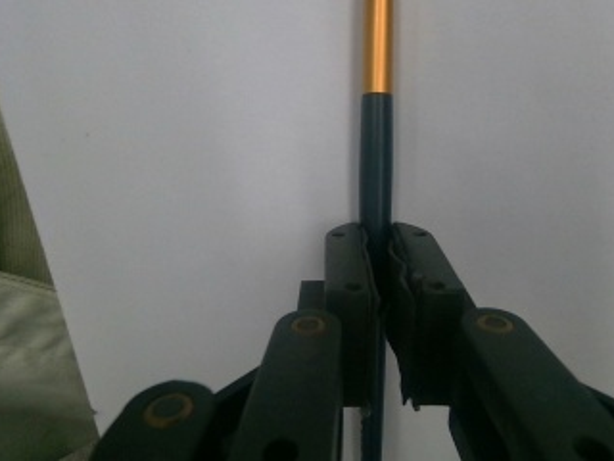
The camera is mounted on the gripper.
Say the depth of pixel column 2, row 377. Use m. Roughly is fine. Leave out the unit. 0.16
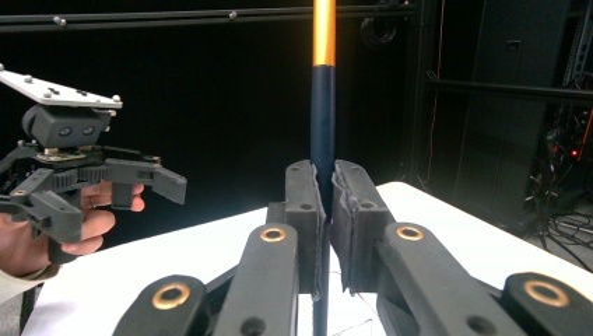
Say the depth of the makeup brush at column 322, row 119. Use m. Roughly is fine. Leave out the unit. 0.09
